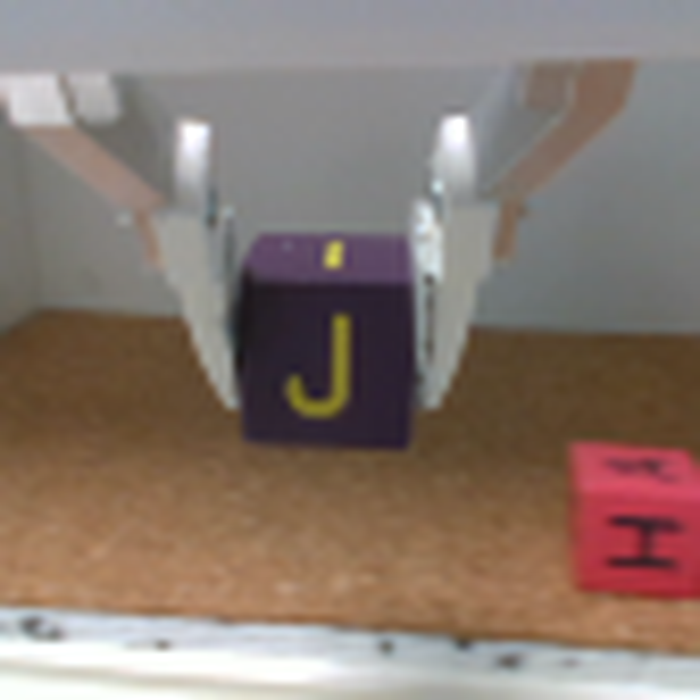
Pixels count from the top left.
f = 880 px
The estimated depth of the spot at <579, 645> from the camera is 24 cm.
The segment joining the spot at <379, 112> and the spot at <112, 579> has a length of 32 cm.
The spot at <379, 112> lies at roughly 50 cm from the camera.
